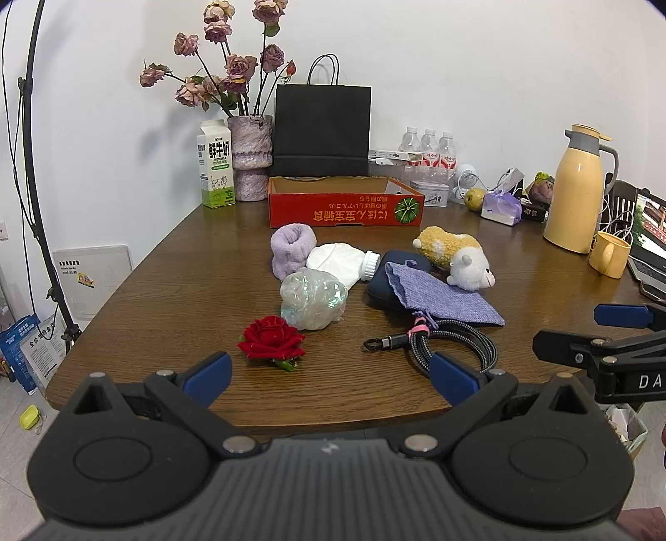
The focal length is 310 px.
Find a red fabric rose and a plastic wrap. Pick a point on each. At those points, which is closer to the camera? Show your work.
Red fabric rose: pixel (269, 337), depth ≈ 26.2 cm
Plastic wrap: pixel (313, 295), depth ≈ 29.8 cm
Compare the depths: 26.2 < 29.8
Closer to the camera: red fabric rose
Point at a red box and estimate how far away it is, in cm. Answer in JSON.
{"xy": [329, 199], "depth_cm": 60.0}
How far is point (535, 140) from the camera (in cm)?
90.1
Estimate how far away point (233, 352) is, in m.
0.286
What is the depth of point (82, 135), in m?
0.734
